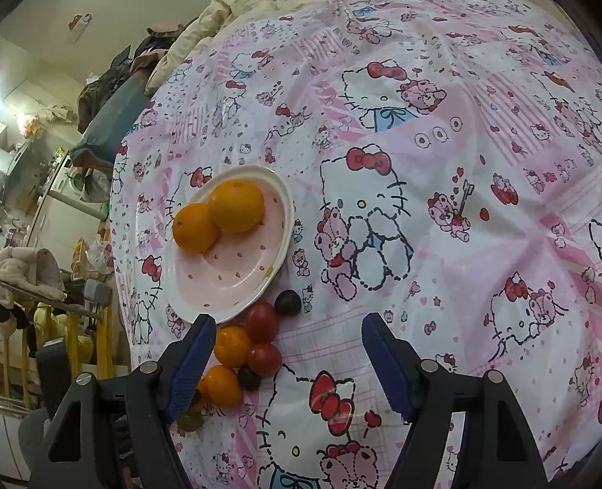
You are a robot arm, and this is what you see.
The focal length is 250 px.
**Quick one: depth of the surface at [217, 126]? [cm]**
39.3 centimeters

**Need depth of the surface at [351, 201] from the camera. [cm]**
21.1 centimeters

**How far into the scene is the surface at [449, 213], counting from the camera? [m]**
0.185 meters

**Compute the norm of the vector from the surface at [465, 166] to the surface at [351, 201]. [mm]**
112 millimeters

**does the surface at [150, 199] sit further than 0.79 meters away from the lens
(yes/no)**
no

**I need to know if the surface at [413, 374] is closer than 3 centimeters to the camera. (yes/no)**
no

